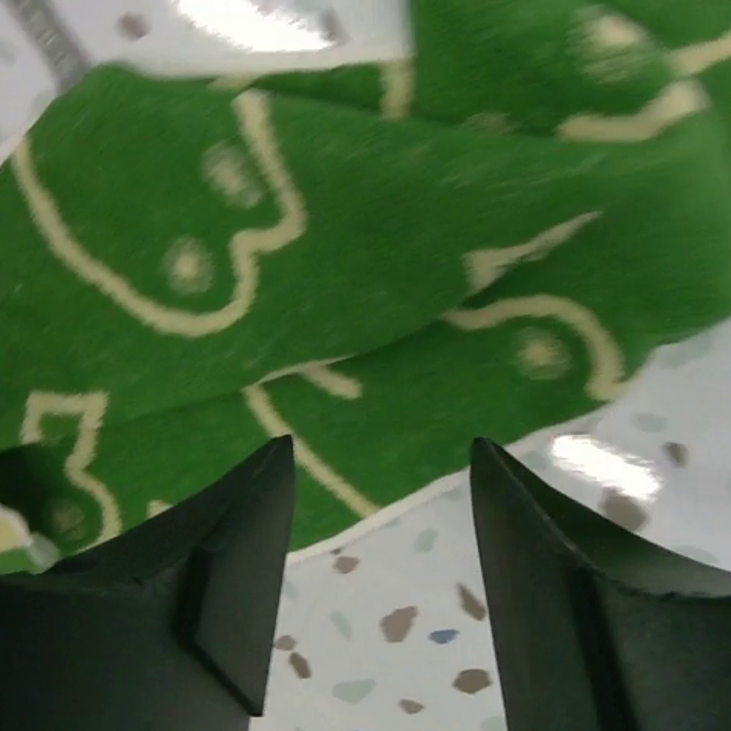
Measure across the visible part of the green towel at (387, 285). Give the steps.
True span ~ 14.5 cm
Edges: (341, 70), (429, 481)
Span in pixels = sqrt((429 - 341)**2 + (481 - 70)**2) = 420 px
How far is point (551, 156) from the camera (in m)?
0.170
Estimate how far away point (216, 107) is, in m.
0.188
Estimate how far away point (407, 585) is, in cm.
24.4
